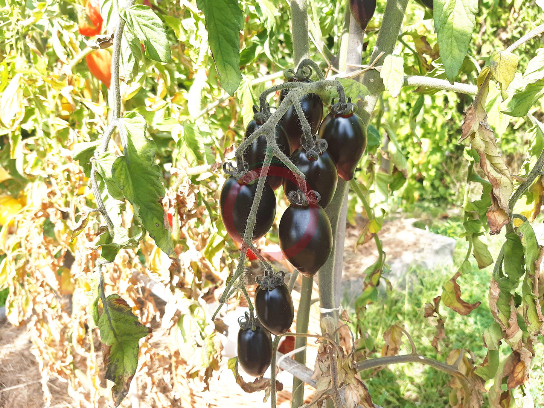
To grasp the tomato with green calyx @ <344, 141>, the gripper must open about 2.6 cm.
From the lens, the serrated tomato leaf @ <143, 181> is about 36.4 cm away.
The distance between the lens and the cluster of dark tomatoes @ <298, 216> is 35.5 cm.
